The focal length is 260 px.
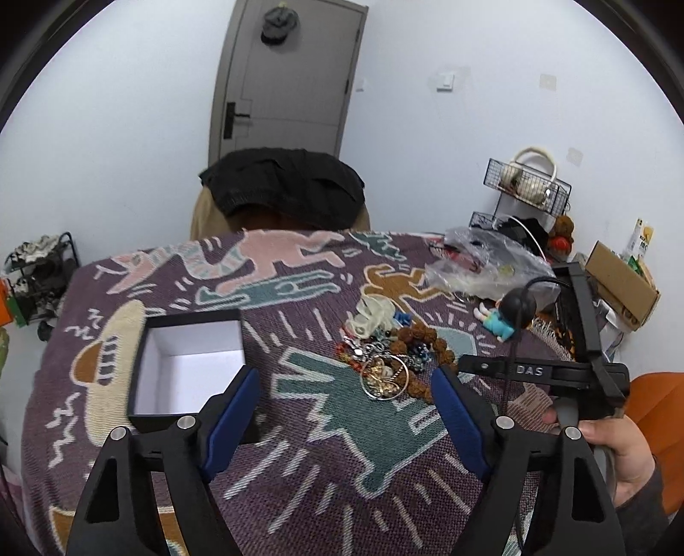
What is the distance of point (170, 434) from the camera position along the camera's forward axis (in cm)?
6.4

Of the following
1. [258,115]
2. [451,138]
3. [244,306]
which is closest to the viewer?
[244,306]

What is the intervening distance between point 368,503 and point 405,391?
0.131 m

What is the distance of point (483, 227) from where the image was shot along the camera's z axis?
20.95 inches

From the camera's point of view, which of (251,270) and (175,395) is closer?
(175,395)

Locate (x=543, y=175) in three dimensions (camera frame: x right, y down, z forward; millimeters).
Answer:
(648, -396, 606)

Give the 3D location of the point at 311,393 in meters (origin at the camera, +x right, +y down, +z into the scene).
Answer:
(-0.033, 0.096, 0.249)

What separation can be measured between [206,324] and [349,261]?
31.1 cm

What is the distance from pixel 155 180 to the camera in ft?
3.790

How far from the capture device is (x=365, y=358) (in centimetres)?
28.8

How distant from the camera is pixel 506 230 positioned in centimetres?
47.8

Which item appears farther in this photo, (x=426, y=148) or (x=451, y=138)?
(x=426, y=148)

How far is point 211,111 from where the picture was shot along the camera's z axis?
3.571ft

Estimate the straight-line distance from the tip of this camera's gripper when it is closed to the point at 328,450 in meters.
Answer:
0.122

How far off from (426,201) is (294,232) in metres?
0.846

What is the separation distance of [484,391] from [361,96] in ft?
5.702

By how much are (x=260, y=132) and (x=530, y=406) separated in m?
1.743

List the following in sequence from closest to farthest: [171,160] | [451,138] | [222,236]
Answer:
[222,236] < [451,138] < [171,160]

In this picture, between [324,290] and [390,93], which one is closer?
[324,290]

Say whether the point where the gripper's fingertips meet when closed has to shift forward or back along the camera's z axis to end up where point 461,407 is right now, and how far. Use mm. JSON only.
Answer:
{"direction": "back", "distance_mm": 46}

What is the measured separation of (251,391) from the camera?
0.103 metres

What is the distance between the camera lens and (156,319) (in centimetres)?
21.3

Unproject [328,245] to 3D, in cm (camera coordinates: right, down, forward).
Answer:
(-3.2, -10.5, 52.0)

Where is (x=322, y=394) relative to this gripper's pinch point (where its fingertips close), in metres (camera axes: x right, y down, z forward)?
(-0.021, 0.062, 0.119)

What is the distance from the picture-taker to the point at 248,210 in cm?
62.8

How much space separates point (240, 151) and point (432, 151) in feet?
2.725

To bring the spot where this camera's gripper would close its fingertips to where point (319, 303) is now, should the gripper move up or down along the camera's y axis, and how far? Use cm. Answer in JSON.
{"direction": "up", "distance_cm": 2.6}
